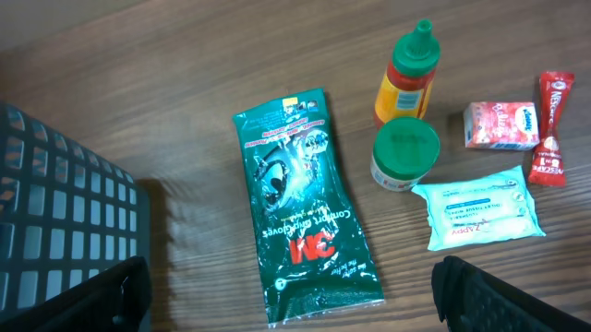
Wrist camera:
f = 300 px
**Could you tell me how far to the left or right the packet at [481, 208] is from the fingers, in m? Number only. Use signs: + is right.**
0.209

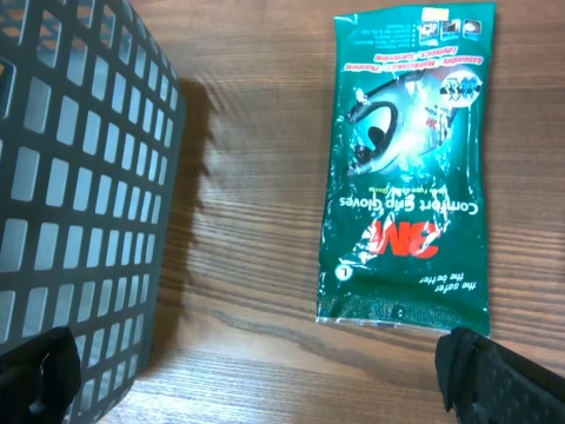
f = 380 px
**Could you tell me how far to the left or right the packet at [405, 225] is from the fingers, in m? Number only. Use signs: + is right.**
0.124

